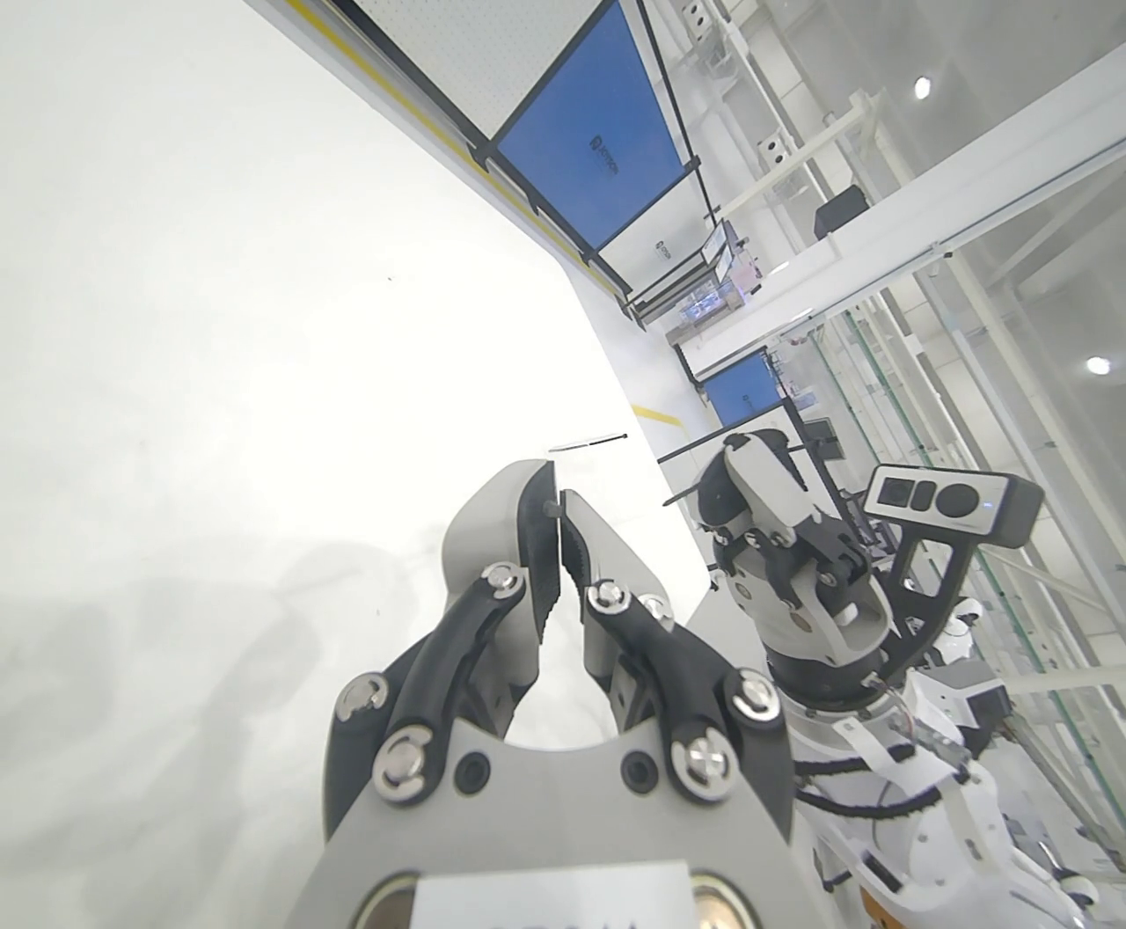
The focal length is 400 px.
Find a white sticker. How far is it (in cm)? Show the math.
Pixel: (651, 895)
Edges: (415, 895), (691, 895)
Apparent size = 691 - 415 = 276 px
Physical size ≈ 3.3 cm
Distance from the camera = focal length * physical size / apparent size = 400 * 3.3 / 276 = 4.8 cm
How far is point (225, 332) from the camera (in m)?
0.173
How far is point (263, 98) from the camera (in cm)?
24.6
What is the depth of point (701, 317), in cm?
369.5
